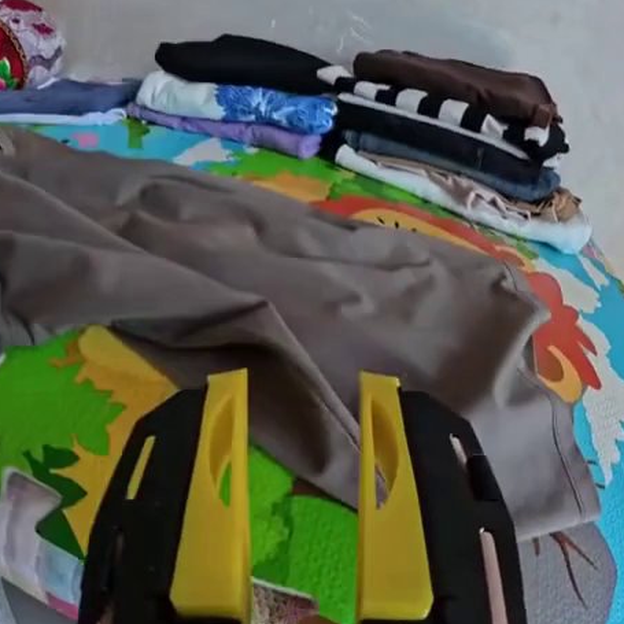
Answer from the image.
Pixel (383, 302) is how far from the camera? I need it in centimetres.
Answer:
About 46.4 cm from the camera.
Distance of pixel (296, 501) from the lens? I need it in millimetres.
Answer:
275 mm, roughly.
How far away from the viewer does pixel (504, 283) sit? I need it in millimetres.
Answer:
Looks like 542 mm.
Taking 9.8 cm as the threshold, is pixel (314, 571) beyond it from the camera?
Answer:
yes
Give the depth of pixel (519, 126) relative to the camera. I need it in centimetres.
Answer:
About 69.4 cm from the camera.
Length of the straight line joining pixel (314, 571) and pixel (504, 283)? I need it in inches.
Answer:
Around 18.8 in.
